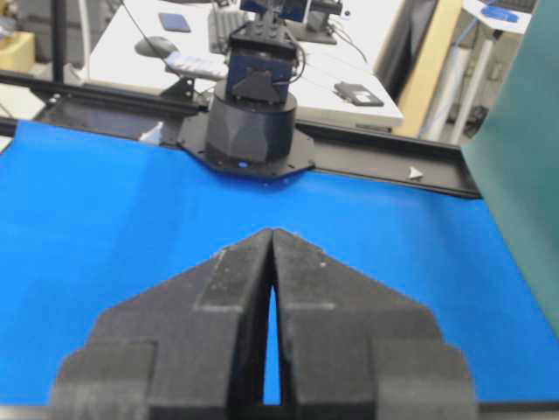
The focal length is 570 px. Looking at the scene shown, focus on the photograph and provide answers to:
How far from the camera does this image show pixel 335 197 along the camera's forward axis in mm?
779

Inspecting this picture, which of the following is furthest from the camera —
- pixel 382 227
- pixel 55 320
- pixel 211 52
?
pixel 211 52

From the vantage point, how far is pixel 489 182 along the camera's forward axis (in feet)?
2.83

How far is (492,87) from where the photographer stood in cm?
302.5

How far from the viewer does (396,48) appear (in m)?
2.53

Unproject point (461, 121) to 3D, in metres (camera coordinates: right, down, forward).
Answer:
(0.805, -0.415, 2.458)

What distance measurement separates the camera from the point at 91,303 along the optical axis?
534 millimetres

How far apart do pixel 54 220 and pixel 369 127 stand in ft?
2.48

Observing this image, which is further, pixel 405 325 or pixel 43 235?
pixel 43 235

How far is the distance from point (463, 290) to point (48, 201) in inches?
19.42

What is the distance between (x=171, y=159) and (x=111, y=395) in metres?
0.72

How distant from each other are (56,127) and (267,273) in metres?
0.73

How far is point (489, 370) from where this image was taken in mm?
566

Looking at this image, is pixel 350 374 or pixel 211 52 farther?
pixel 211 52

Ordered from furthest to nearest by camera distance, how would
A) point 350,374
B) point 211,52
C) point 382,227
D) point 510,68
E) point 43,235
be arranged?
point 211,52
point 510,68
point 382,227
point 43,235
point 350,374

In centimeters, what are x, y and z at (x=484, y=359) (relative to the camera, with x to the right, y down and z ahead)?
(21.2, 14.5, 57.8)

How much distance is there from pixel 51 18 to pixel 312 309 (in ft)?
3.07

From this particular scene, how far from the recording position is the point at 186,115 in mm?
920

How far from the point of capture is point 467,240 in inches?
29.61

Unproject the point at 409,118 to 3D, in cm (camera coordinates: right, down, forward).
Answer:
(62.8, -46.4, 267.6)

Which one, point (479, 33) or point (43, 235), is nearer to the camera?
point (43, 235)

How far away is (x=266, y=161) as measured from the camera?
2.600 ft

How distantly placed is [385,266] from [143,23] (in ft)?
3.23
